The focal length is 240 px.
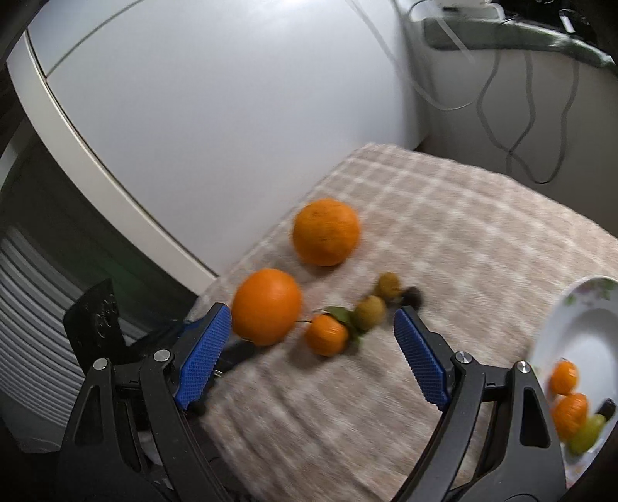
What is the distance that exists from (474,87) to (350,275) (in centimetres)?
48.3

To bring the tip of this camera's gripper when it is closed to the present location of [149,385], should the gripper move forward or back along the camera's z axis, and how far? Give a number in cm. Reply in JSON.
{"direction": "back", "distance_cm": 7.8}

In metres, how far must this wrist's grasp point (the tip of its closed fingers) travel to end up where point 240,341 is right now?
0.078

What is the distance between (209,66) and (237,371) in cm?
35.5

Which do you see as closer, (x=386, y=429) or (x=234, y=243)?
(x=386, y=429)

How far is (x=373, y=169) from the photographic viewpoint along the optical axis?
332 mm

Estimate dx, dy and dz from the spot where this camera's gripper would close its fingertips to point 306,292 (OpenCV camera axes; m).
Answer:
(-0.005, 0.014, 0.119)

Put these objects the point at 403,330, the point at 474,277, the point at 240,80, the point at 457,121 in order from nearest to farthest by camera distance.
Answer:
the point at 403,330, the point at 474,277, the point at 240,80, the point at 457,121

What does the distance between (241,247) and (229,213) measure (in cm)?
5.9

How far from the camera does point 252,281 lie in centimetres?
21.0

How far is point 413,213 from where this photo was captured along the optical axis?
0.830 feet

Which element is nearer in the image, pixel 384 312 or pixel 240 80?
pixel 384 312

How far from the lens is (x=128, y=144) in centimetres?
19.6

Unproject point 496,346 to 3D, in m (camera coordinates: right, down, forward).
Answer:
(0.149, 0.082, 0.133)

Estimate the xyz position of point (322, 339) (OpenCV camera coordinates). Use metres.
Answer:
(0.009, 0.075, 0.177)

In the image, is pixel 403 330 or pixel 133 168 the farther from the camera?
pixel 133 168

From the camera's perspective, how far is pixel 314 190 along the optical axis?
360 mm

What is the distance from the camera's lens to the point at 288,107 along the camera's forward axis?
30.3 cm

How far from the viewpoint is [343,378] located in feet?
0.575

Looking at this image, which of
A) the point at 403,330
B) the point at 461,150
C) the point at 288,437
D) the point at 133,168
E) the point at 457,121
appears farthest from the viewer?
the point at 461,150

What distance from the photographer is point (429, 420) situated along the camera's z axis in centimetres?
12.3

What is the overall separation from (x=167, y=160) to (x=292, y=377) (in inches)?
10.84

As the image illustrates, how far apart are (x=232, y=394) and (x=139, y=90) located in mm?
349

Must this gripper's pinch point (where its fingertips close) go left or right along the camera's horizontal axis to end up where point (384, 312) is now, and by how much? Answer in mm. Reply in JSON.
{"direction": "right", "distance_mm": 63}

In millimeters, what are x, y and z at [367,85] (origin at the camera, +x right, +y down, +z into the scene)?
(106, -297, 367)

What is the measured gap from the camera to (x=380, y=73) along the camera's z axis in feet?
1.215

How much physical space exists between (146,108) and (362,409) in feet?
1.211
